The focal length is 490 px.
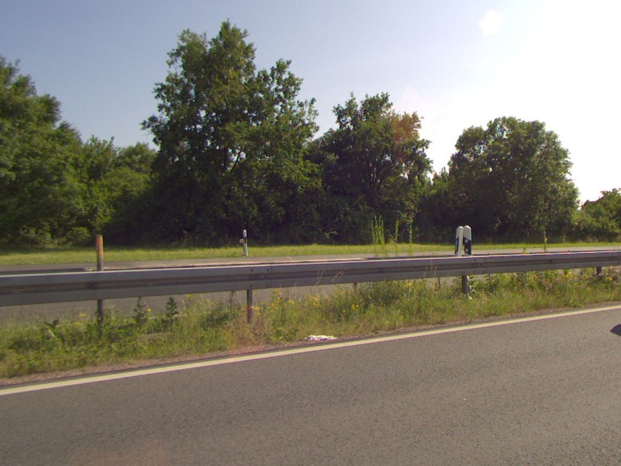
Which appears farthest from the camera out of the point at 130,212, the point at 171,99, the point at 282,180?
the point at 282,180

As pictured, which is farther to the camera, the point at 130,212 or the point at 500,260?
the point at 130,212

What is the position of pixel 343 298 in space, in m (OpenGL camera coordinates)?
(0.56, -1.05, -8.27)

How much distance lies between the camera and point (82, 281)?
583 cm

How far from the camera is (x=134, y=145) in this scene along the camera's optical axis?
1888 inches

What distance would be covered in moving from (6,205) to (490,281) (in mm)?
25553

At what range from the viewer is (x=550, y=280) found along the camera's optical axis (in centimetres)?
908

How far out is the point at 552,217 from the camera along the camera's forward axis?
3485 cm

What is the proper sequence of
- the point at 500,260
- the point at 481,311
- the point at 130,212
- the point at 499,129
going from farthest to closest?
the point at 499,129 → the point at 130,212 → the point at 500,260 → the point at 481,311

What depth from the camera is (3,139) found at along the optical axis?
25.3 meters

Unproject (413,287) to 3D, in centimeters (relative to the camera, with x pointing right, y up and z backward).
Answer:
(180, -90, -846)

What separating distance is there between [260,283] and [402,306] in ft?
7.77

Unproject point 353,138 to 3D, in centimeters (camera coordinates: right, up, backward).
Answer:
(311, 655, -3531)

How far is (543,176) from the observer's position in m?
39.6

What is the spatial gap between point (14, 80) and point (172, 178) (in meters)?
10.1

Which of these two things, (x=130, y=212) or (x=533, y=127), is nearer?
(x=130, y=212)

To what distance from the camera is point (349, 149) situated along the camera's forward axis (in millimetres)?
32988

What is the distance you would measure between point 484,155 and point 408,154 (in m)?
7.33

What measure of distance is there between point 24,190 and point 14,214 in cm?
145

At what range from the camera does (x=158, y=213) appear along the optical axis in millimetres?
28418

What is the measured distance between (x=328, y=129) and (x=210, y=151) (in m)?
9.53

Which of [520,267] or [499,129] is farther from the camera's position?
[499,129]

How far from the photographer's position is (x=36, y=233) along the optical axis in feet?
102
